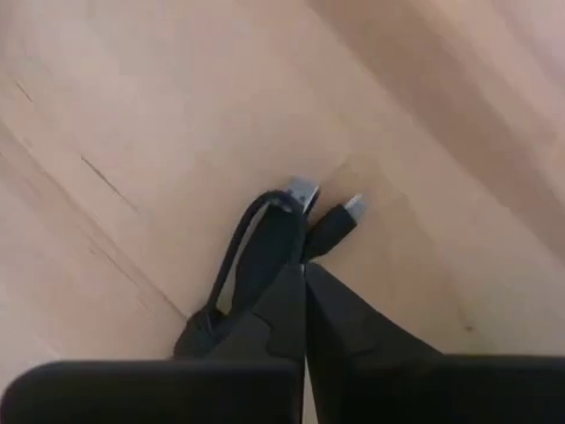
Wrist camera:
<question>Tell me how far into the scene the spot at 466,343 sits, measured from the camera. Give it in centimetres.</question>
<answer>About 15.6 cm.</answer>
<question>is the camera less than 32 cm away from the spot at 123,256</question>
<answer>Yes.</answer>
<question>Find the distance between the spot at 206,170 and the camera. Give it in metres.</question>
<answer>About 0.141 m.</answer>
